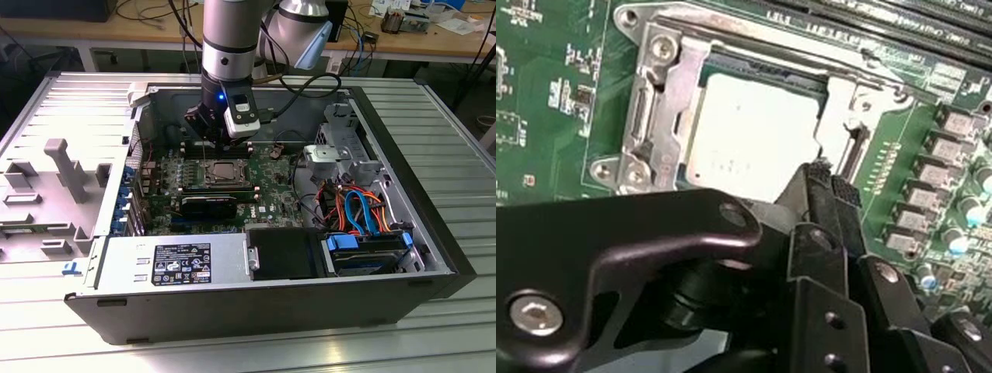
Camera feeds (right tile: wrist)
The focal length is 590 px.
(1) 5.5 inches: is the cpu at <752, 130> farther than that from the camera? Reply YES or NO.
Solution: YES
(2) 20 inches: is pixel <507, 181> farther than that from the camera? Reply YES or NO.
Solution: NO
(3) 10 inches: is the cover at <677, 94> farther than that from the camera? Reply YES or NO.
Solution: NO
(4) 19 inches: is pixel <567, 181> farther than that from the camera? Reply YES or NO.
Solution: NO
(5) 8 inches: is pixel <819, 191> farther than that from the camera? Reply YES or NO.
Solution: NO
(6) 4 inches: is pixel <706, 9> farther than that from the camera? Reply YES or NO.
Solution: YES
